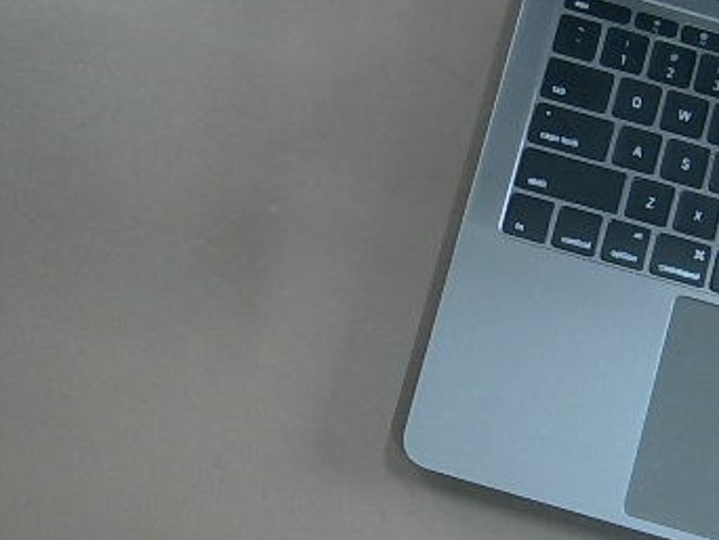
true distance the point at 24,57 to the point at 49,482: 165mm
distance from the point at 671,173 to the point at 619,431: 102mm
the point at 49,482 distance to camera: 359mm
measured distance the point at 402,280 to the point at 15,40: 178mm
the point at 633,480 distance to camera: 361mm
the point at 402,280 camera distance: 376mm
